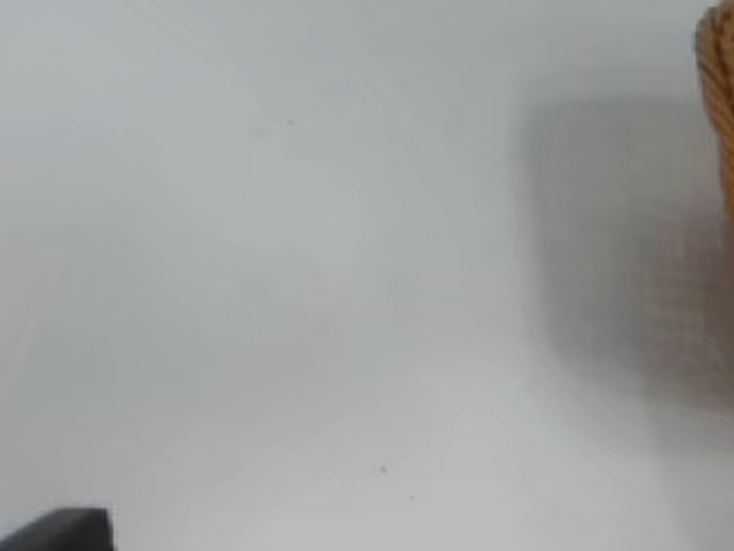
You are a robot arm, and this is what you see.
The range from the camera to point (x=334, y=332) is 46.4cm.
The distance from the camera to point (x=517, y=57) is 58.7cm.
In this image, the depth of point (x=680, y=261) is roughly 48.7cm.
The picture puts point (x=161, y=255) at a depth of 49.7cm.
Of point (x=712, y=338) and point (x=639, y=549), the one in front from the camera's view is point (x=639, y=549).
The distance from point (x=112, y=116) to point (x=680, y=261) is 26.5cm.
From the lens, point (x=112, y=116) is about 55.7cm away.
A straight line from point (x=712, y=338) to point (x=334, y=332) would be 15.0cm long.
